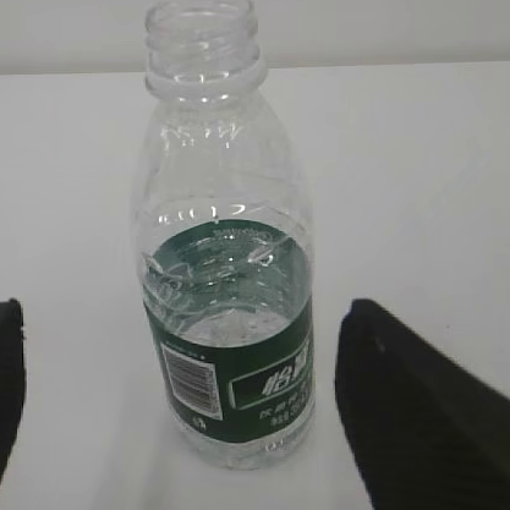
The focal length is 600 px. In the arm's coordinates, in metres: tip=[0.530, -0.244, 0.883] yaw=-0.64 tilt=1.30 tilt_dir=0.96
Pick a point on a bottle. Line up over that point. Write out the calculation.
Bottle: pixel (219, 203)
Going straight down, the gripper lands: below the picture
Gap right in the picture: about 0.012 m
Gap up in the picture: about 0.055 m
Picture right, in the arm's axes = (cos(yaw), sin(yaw)) = (cos(-0.64), sin(-0.64)) = (0.802, -0.597)
Picture up, in the arm's axes = (-sin(yaw), cos(yaw)) = (0.597, 0.802)
Move = gap right * picture right + gap up * picture up = 0.012 * (0.802, -0.597) + 0.055 * (0.597, 0.802) = (0.042, 0.037) m
Goal = tip + move = (0.530, -0.244) + (0.042, 0.037) = (0.572, -0.207) m
Length of the move = sqrt(0.042^2 + 0.037^2) = 0.056 m
Lined up before moving (within 0.02 m)? 0.056 >= 0.02, so no
